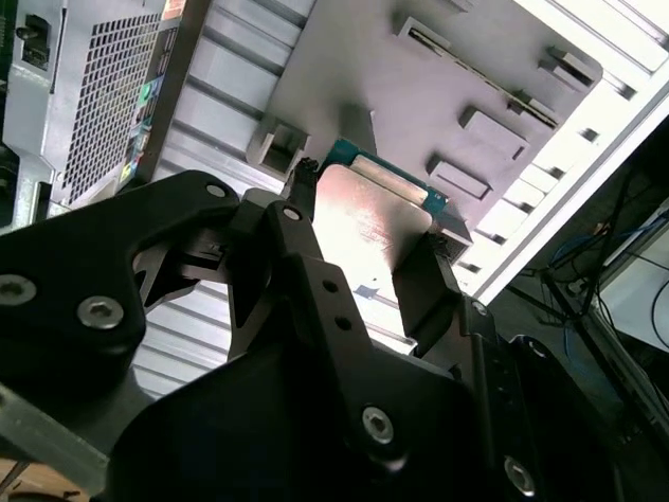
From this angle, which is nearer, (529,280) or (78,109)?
(78,109)

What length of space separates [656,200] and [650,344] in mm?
535

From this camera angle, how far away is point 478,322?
112 mm

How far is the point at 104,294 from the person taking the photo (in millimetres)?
66

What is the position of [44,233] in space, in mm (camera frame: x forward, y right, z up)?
(70, -49, 3)

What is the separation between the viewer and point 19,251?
0.065 metres

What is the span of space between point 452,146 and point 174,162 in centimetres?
24.4

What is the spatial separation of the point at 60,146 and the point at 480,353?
0.214 metres

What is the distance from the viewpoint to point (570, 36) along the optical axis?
310 millimetres

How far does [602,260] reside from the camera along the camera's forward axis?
1157 mm

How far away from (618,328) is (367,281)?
159.6 centimetres

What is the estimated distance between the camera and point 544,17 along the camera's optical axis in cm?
30.2

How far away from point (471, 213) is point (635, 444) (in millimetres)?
2107

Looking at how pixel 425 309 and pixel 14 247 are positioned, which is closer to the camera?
pixel 14 247

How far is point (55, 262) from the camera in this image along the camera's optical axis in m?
0.067

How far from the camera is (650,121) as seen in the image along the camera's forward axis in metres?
0.346

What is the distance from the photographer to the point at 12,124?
18.2 cm

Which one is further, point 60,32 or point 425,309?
point 60,32

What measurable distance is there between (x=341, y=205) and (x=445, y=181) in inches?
9.45

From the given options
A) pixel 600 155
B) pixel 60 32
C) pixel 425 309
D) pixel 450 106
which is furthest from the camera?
pixel 600 155

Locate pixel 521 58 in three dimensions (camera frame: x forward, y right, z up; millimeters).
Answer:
(315, 142, 146)

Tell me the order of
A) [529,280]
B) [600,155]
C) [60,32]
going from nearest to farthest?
[60,32] < [600,155] < [529,280]

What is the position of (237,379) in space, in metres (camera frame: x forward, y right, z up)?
(0.066, -0.015, -0.020)
